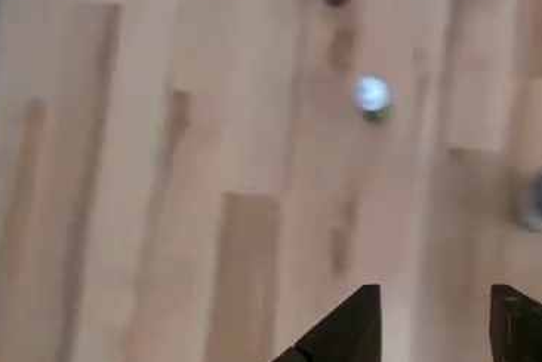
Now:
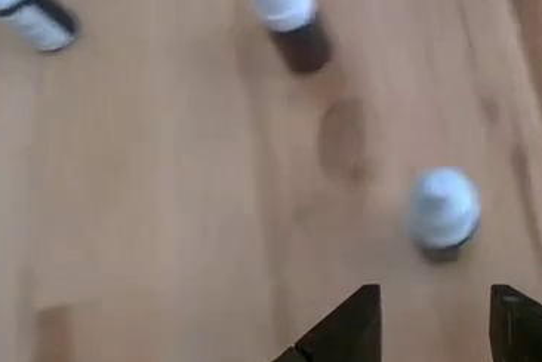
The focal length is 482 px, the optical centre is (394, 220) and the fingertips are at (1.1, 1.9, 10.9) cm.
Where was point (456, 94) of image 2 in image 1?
[405, 40]
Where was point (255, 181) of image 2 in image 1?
[293, 57]
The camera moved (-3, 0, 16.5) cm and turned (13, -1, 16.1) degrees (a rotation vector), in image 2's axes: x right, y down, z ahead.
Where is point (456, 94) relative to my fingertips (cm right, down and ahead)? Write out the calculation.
Same point in image 1: (405, 40)
Lens distortion: small
With the camera's turn undone = (405, 40) rotated by (-13, 1, -16.1) degrees = (380, 158)
Parallax in x = 380 - 456 = -76 px
Pixels from centre = 380 - 394 = -14 px
Depth = (focal length * move right - pixels from centre * move ahead) / parallax = (482 * (-3) - (-14) * 16.5) / (-76) = (-1446 - (-231)) / (-76) = -1215 / (-76) = 16.0 cm
Right of the camera = (x - centre x) * depth / focal length = (456 - 394) * 16.0 / 482 = 2.1 cm
Down from the camera = (y - centre y) * depth / focal length = (94 - 220) * 16.0 / 482 = -4.2 cm
Offset = (right, down, depth) - fingertips = (2.1, -4.2, 16.0) - (1.1, 1.9, 10.9) = (1.0, -6.1, 5.1) cm
Between the fingers? no
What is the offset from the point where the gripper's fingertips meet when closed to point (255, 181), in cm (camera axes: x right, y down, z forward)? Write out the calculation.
Same point in image 1: (293, 57)
Lens distortion: small
With the camera's turn undone = (293, 57) rotated by (-13, 1, -16.1) degrees = (281, 202)
Parallax in x = 281 - 255 = 26 px
Pixels from centre = 281 - 394 = -113 px
Depth = (focal length * move right - pixels from centre * move ahead) / parallax = (482 * (-3) - (-113) * 16.5) / 26 = (-1446 - (-1864.5)) / 26 = 418.5 / 26 = 16.1 cm
Right of the camera = (x - centre x) * depth / focal length = (255 - 394) * 16.1 / 482 = -4.6 cm
Down from the camera = (y - centre y) * depth / focal length = (181 - 220) * 16.1 / 482 = -1.3 cm
Offset = (right, down, depth) - fingertips = (-4.6, -1.3, 16.1) - (1.1, 1.9, 10.9) = (-5.7, -3.2, 5.2) cm
Between the fingers? no
